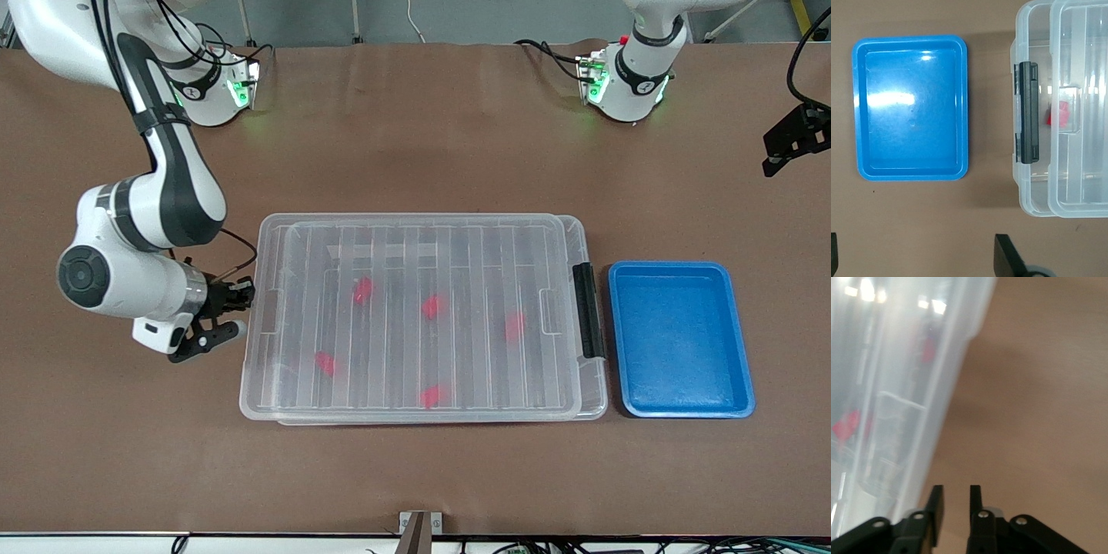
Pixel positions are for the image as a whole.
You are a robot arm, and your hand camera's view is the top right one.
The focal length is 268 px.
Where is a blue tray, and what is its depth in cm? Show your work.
Pixel: (911, 172)
Opposite edges: (909, 36), (911, 179)
Apparent span = sqrt((911 - 909)^2 + (179 - 36)^2) = 143 px
Physical span: about 33.4 cm
Depth = focal length * physical span / apparent span = 268 * 33.4 / 143 = 62.6 cm
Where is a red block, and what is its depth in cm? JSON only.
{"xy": [1062, 113], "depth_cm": 46.4}
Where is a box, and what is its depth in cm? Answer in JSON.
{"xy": [1034, 201], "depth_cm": 51.0}
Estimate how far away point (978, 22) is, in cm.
61.9
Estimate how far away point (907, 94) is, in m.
0.646
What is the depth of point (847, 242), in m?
0.702
